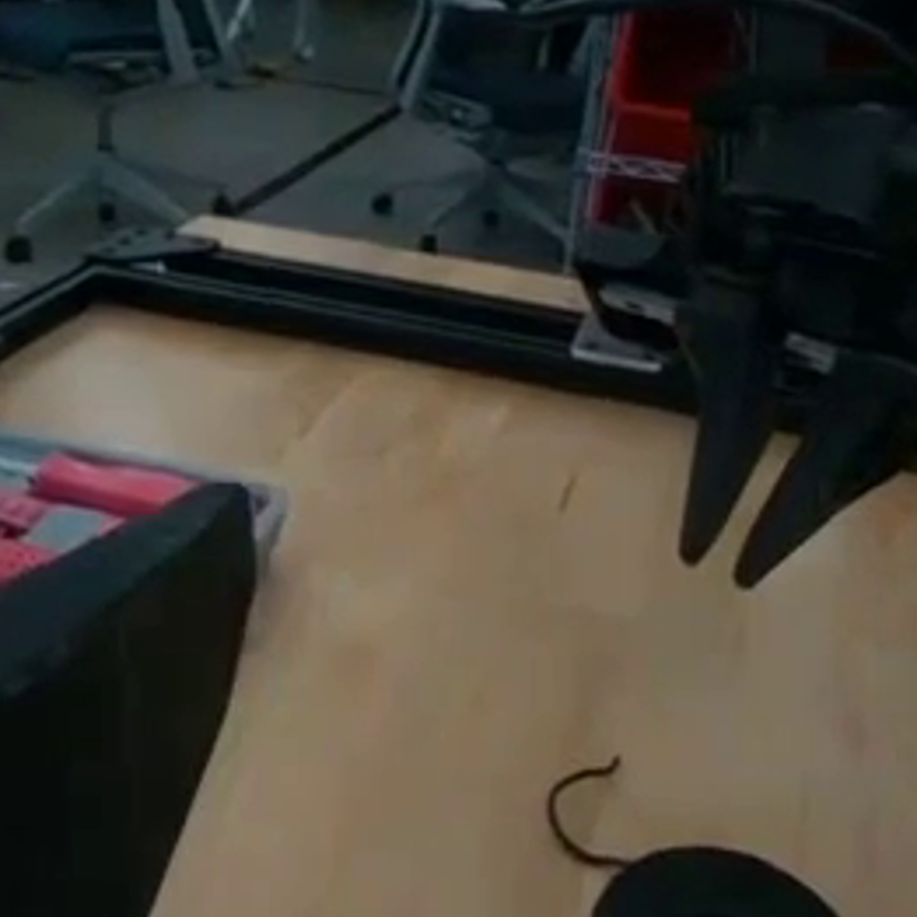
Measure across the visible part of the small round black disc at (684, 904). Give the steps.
Actual span ≈ 6.2 cm
Edge pixels: (596, 904), (827, 904)
Span in pixels = 827 − 596 = 231 px
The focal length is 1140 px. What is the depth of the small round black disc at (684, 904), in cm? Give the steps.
Distance = focal length × actual span / span in pixels = 1140 × 6.2 / 231 = 30.6 cm
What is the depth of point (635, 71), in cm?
193.5
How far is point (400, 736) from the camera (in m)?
0.387
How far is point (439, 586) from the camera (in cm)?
47.2
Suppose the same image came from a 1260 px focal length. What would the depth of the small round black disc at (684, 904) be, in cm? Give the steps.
Distance = focal length × actual span / span in pixels = 1260 × 6.2 / 231 = 33.8 cm
